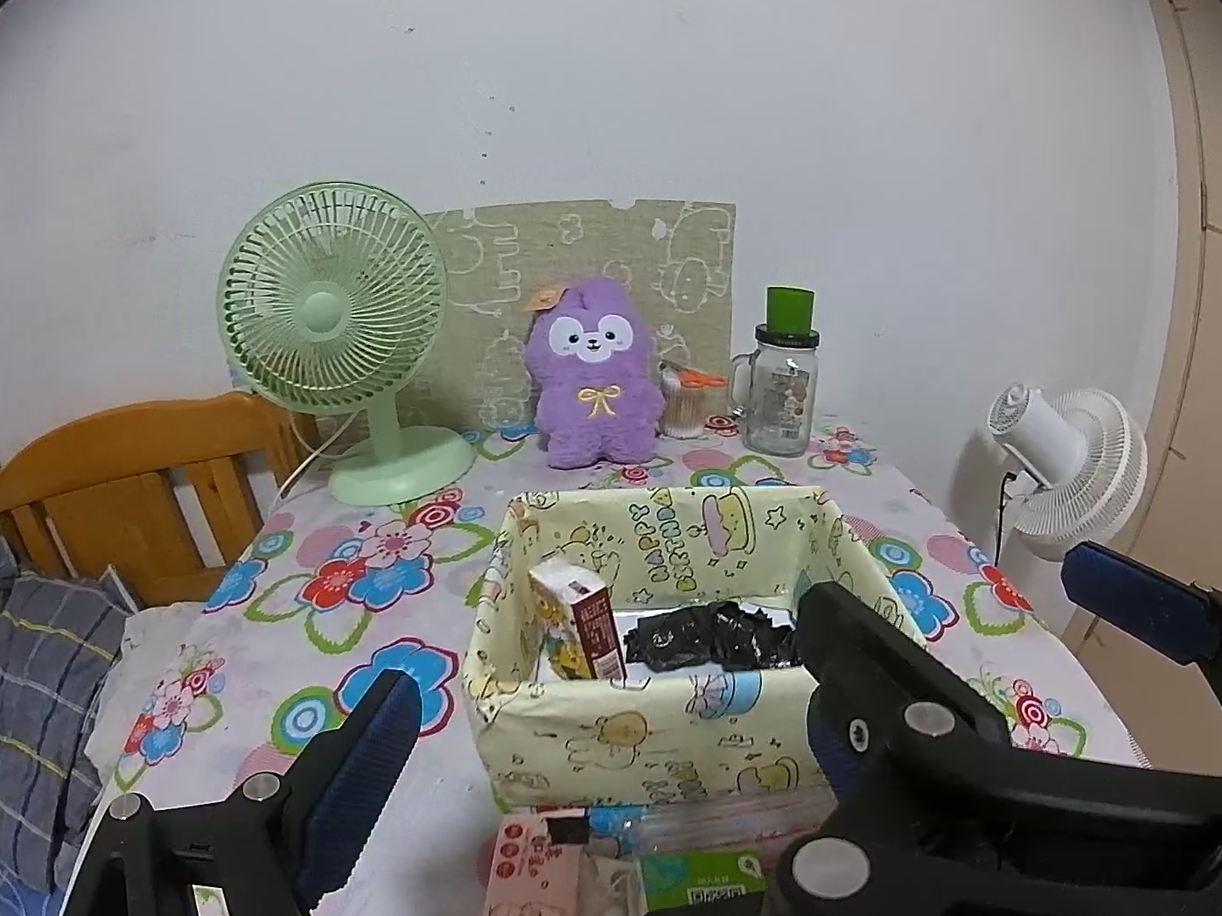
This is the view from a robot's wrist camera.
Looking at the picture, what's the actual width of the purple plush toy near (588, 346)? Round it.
roughly 12 centimetres

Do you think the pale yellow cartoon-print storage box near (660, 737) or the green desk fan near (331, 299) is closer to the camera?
The pale yellow cartoon-print storage box is closest.

